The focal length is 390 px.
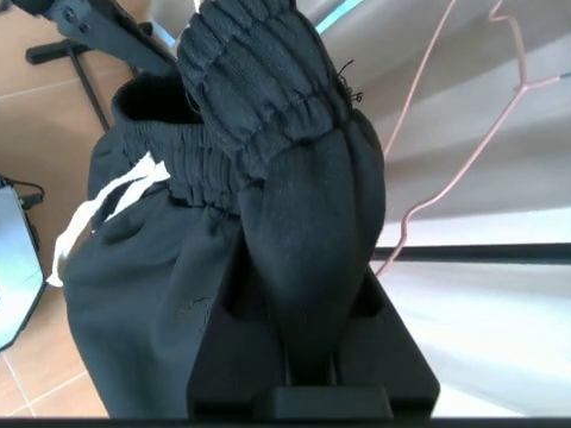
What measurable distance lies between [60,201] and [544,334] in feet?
3.85

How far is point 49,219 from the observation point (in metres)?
1.06

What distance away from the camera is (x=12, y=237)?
0.81m

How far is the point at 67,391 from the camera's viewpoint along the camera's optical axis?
1088 millimetres

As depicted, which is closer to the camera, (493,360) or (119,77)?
(493,360)

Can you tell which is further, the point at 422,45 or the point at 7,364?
the point at 7,364

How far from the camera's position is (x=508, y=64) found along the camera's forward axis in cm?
49.6

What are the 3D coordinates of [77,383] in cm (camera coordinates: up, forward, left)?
(-51.0, 110.2, 62.3)

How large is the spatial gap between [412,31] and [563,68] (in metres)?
0.21

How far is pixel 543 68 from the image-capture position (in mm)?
468

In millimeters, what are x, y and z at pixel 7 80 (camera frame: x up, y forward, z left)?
(379, 1021, 783)

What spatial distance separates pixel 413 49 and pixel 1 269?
92.5 cm

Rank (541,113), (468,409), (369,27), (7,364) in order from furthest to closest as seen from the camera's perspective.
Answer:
(7,364) > (468,409) > (369,27) > (541,113)

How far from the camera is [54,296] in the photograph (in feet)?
3.55

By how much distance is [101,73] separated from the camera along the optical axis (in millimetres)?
1151

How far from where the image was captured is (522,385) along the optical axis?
2.185ft

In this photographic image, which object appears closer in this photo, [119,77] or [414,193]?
[414,193]

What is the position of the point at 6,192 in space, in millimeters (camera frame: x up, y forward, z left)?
(50, 811, 624)

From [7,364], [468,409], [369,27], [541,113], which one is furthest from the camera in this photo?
[7,364]

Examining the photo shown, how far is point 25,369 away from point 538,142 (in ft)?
4.28

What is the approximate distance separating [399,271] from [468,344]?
19.2cm

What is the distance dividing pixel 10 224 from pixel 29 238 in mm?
50

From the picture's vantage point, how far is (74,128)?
1.10 meters
